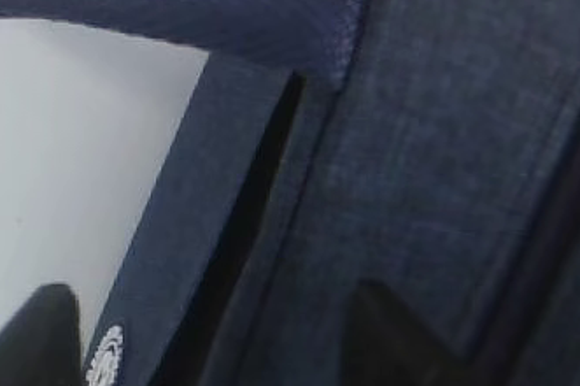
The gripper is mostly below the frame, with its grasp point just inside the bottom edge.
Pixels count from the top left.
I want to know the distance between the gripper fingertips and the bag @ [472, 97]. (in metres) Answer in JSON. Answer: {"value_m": 0.06}
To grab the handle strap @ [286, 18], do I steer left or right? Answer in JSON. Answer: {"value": "right"}
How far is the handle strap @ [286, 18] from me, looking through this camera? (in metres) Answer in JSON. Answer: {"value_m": 0.13}
